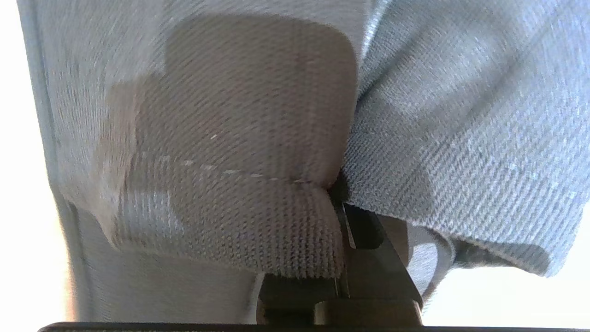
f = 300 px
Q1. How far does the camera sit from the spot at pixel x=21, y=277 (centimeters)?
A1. Maybe 19 centimeters.

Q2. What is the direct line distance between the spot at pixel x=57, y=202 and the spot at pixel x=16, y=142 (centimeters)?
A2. Best guess: 4 centimeters.

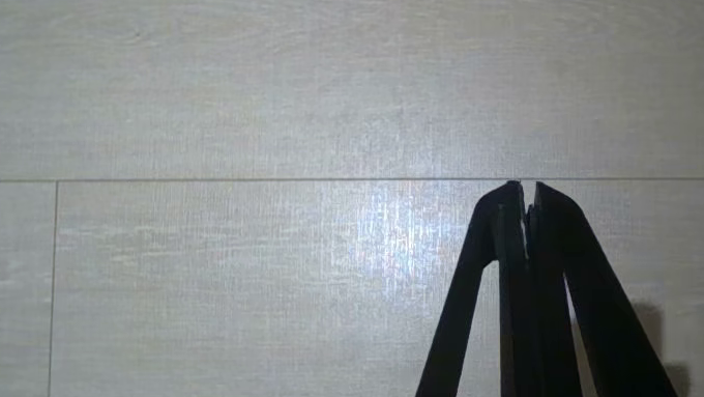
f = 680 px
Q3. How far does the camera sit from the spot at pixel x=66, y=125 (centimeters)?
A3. Maybe 67 centimeters.

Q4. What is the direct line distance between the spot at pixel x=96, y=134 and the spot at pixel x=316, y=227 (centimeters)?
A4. Best guess: 22 centimeters.

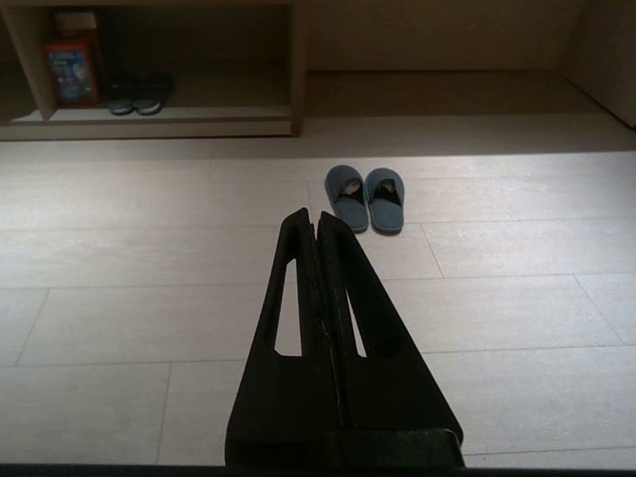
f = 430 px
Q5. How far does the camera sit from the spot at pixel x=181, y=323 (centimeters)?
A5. Maybe 86 centimeters.

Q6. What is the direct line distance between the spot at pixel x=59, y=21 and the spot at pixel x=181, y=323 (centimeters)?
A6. Best guess: 114 centimeters.

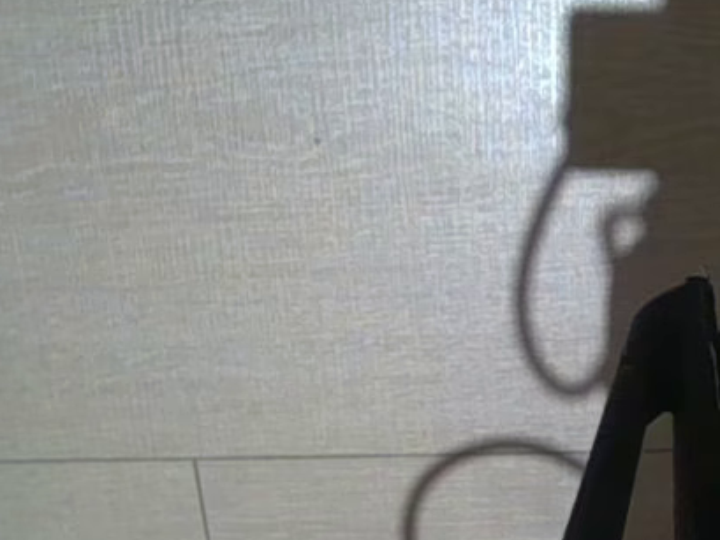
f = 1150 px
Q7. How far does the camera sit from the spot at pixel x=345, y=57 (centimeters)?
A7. Maybe 46 centimeters.

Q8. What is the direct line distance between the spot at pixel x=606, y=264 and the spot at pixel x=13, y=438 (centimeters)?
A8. Best guess: 27 centimeters.

